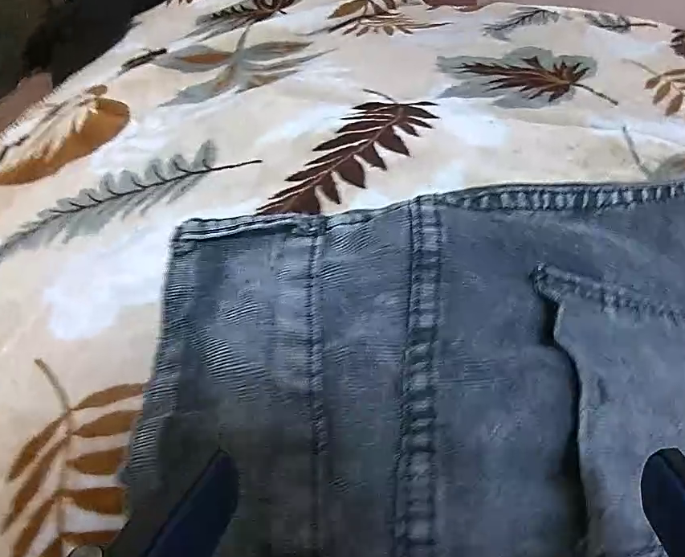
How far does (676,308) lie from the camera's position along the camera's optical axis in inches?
7.04

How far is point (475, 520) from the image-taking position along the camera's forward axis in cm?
12.5

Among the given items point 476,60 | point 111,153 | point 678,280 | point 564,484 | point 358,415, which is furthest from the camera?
point 476,60

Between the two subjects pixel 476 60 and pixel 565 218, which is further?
pixel 476 60

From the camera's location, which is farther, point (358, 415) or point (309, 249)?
point (309, 249)

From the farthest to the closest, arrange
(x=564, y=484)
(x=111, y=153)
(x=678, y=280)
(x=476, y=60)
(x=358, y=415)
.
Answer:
(x=476, y=60), (x=111, y=153), (x=678, y=280), (x=358, y=415), (x=564, y=484)

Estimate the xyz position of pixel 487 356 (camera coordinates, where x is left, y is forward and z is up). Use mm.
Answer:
(-48, 158, -26)

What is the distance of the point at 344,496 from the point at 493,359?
66mm

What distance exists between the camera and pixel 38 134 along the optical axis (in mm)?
370

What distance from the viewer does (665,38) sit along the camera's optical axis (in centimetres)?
45.5

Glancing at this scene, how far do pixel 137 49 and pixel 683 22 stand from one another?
697 millimetres

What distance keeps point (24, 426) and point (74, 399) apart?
0.034 metres

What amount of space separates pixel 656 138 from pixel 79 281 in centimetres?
40.0

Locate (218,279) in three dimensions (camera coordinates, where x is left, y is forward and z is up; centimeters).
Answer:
(5.1, 19.9, 0.0)

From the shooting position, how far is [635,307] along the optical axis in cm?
17.7

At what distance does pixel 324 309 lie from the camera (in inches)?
7.16

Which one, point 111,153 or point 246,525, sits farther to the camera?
point 111,153

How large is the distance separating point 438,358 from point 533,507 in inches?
2.34

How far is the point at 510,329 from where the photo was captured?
0.163 m

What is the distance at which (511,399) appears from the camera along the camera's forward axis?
145 mm

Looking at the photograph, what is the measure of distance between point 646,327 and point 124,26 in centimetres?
70.0

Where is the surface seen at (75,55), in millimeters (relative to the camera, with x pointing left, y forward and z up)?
(366, 537, 292)

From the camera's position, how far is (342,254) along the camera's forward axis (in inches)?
7.57
